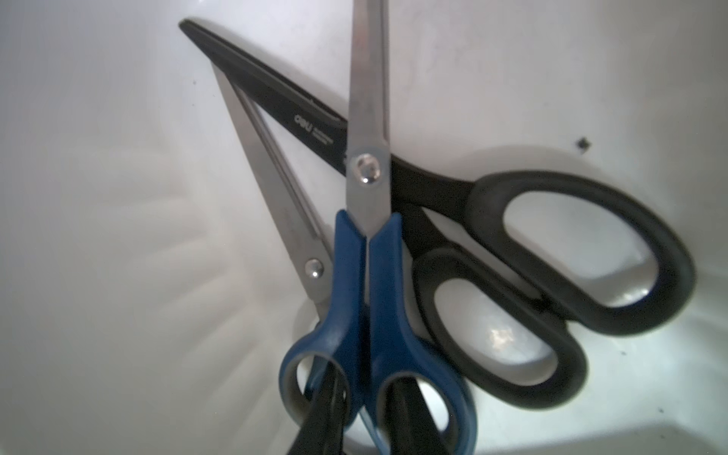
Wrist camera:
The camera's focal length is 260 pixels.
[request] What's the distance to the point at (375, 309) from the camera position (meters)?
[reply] Approximately 0.073 m.
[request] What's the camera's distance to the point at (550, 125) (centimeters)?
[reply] Approximately 7.5 cm.
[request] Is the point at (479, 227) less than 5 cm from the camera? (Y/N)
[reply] N.
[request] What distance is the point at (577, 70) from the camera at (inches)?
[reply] Approximately 2.8 in.
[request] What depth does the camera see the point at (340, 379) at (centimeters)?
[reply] Approximately 7.5 cm.
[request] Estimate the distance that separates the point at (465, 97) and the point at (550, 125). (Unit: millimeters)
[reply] Approximately 26 mm.
